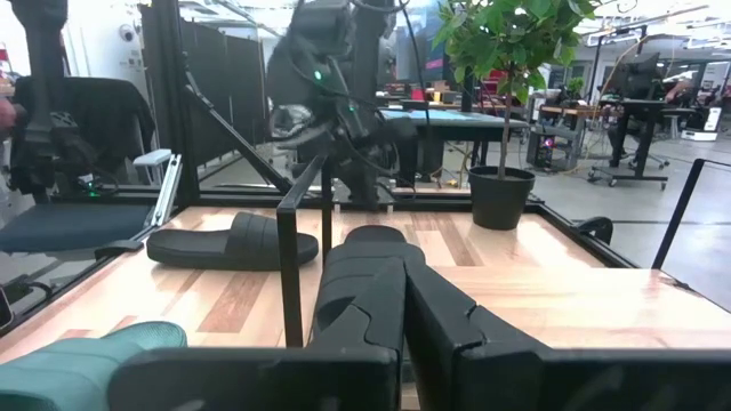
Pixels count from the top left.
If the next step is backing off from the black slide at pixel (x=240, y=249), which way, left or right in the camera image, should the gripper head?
right
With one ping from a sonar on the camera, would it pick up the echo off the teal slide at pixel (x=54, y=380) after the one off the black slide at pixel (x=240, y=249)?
no
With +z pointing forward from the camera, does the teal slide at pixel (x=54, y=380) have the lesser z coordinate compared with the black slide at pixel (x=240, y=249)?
yes
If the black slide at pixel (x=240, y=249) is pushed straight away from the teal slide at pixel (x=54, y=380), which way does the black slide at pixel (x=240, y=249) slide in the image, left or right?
right
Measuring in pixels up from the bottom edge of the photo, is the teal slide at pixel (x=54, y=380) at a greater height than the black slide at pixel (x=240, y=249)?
no
